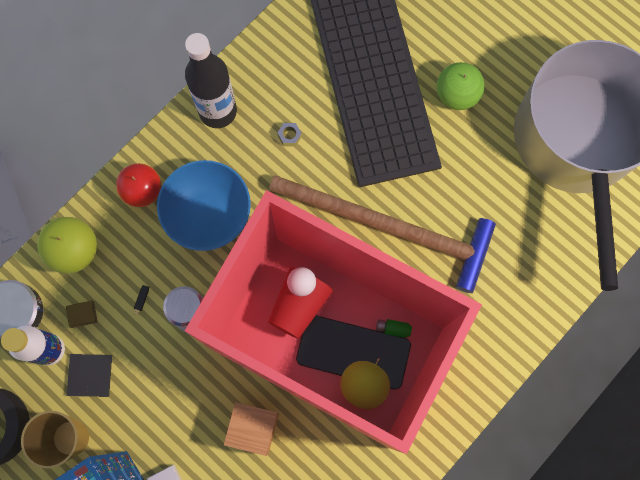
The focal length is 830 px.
[request] Camera-to-cup at [297, 308] range?
[reply] The cup at [297, 308] is at a depth of 1.16 metres.
[request] What's the camera's distance to the hammer at [400, 228]?
[reply] Judging by eye, the hammer at [400, 228] is 1.23 metres from the camera.
[request] depth check: pixel [264, 0] vs the block at [81, 314], which is farther
[reply] Of pixel [264, 0] and the block at [81, 314], the one sitting further away is pixel [264, 0].
